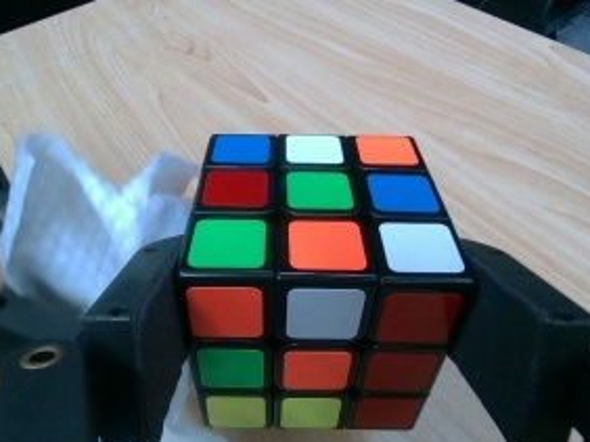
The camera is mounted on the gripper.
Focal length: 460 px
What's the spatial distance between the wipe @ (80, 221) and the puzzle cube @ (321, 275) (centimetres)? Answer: Around 6.1 cm
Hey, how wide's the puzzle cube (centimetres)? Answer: Around 5.0 cm
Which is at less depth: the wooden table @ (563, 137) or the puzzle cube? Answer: The puzzle cube
